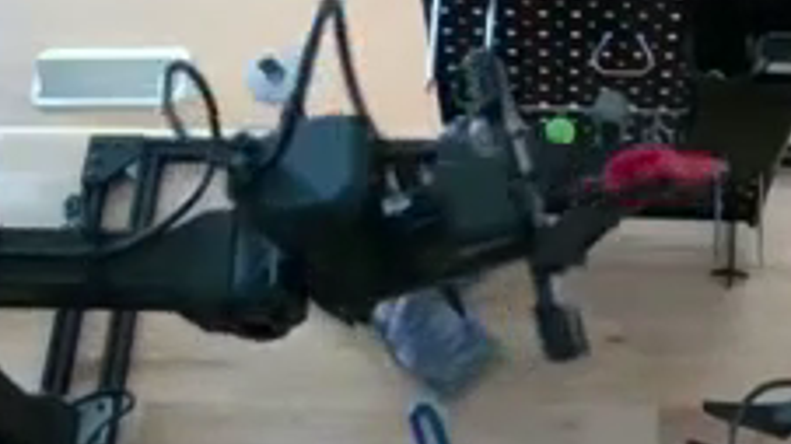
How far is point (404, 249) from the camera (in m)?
0.627
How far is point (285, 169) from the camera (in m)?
0.569
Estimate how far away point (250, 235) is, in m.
0.653
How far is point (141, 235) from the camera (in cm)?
65.7
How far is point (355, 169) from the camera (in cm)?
57.1
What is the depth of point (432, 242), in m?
0.624
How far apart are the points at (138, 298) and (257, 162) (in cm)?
14.0
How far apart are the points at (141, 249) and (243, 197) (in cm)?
11.0
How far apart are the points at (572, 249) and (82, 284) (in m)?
0.283
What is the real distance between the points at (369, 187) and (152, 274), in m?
0.153
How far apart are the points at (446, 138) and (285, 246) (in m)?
0.115
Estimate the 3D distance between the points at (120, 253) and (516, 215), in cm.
24.6
